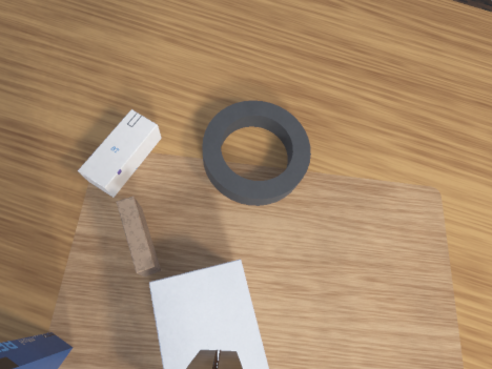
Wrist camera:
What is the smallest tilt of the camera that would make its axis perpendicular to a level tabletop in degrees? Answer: 21
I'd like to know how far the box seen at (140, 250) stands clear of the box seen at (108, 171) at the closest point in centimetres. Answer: 2.2
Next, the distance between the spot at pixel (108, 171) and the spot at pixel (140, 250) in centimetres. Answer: 8.6
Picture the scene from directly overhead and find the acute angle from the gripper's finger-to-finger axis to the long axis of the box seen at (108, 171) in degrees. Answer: 61
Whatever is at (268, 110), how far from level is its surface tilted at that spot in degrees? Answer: 1
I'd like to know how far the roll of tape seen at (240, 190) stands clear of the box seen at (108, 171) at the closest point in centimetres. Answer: 4.8
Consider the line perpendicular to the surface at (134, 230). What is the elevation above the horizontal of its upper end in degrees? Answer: 90
